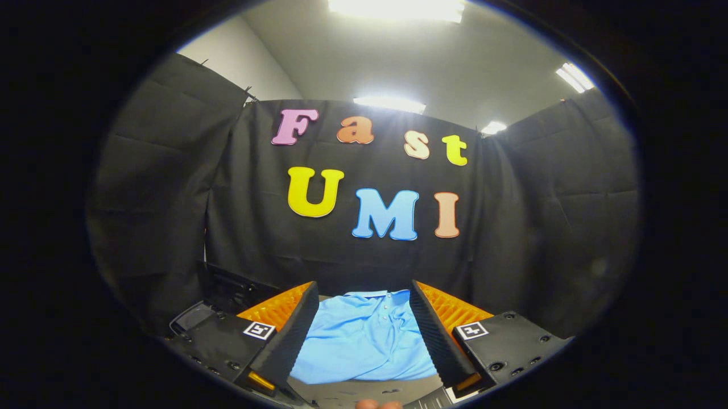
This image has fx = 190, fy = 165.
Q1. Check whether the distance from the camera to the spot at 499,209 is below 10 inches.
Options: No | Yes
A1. No

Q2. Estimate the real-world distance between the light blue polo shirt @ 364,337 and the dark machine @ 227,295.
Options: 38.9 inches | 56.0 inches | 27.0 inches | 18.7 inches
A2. 18.7 inches

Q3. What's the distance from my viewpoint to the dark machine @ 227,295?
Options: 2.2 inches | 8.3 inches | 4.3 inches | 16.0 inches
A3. 16.0 inches

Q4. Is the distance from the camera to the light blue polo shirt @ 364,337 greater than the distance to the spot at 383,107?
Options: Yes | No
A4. No

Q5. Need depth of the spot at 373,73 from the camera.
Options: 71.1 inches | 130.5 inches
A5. 71.1 inches

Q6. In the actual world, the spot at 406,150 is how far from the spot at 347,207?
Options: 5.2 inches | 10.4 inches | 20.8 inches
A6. 20.8 inches

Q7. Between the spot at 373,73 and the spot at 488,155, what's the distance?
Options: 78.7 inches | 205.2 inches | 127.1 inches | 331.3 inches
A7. 78.7 inches

